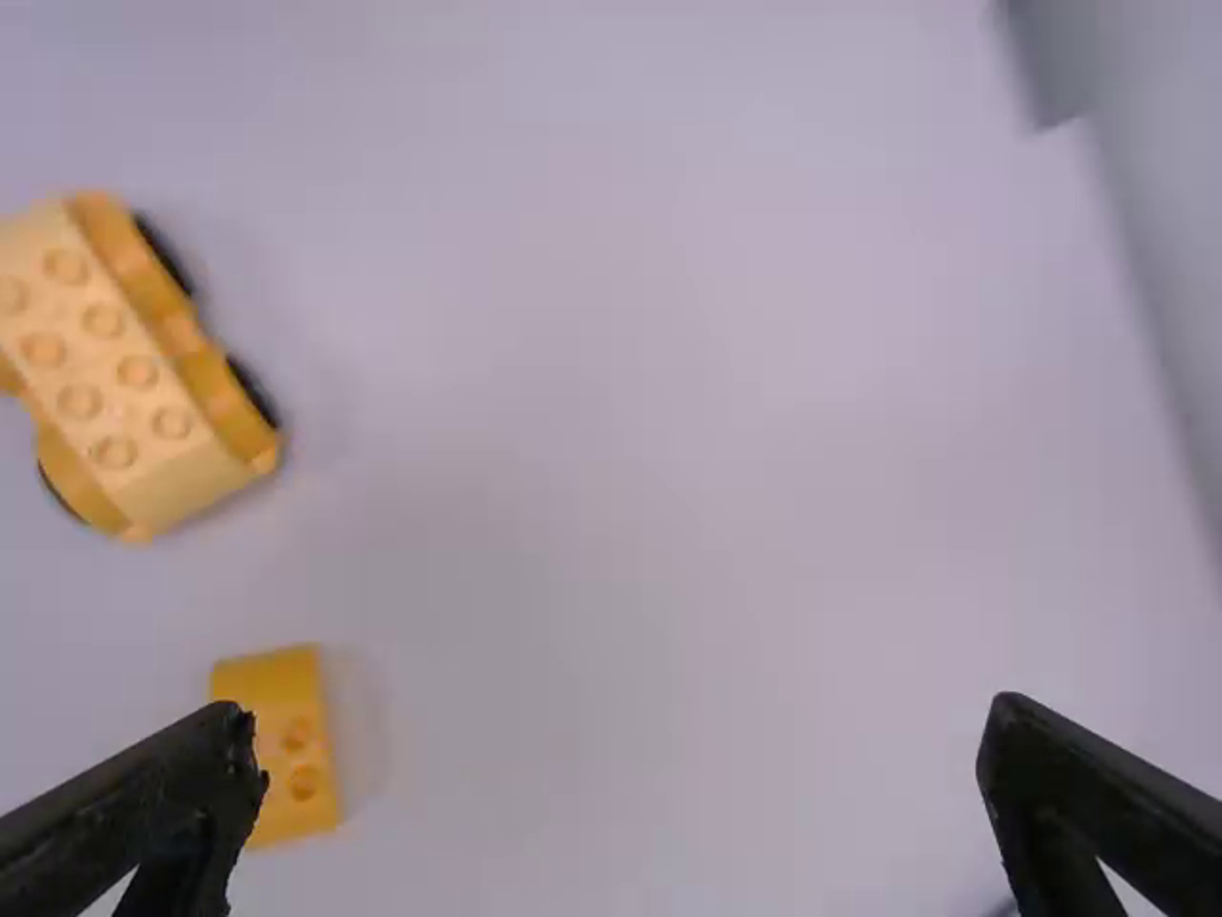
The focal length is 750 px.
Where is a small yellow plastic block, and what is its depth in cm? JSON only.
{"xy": [277, 686], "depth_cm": 23.2}
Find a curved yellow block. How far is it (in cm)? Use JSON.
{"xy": [149, 430], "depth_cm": 19.9}
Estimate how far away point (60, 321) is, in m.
0.193
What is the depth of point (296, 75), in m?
0.243
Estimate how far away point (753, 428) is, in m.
0.297
